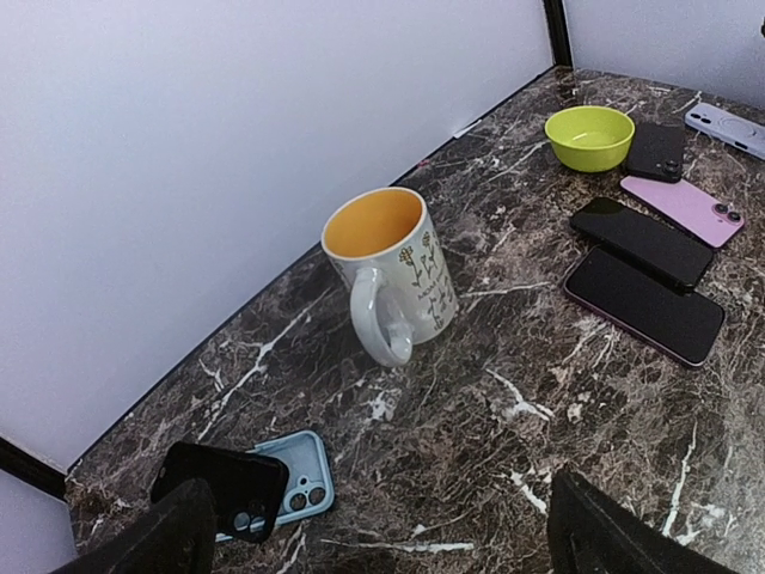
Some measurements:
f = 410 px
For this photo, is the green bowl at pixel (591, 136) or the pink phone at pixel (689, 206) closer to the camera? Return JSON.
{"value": "pink phone"}
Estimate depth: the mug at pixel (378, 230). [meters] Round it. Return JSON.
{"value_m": 0.36}
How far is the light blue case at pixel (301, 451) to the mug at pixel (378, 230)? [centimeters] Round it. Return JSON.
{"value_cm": 20}
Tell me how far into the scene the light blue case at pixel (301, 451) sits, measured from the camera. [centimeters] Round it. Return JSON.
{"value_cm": 33}
